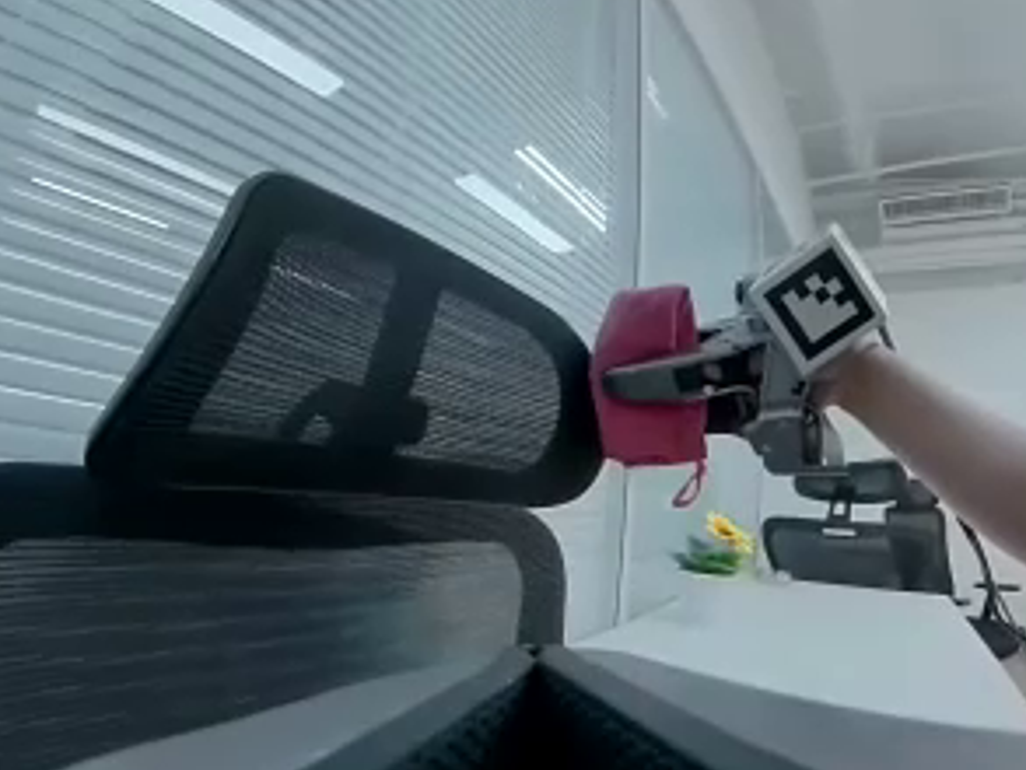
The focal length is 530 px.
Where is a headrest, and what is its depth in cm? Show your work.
Pixel: (341, 372)
Endpoints: (339, 489), (357, 206)
Size in pixels = √((357 − 339)² + (489 − 206)²) = 284 px
True size ≈ 17.2 cm
Depth = focal length × true size ÷ size in pixels = 530 × 17.2 ÷ 284 = 32.1 cm
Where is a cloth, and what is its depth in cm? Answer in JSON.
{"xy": [642, 327], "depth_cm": 37.3}
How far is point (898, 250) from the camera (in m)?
3.292
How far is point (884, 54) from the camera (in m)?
2.324
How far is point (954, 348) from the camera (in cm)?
324.2
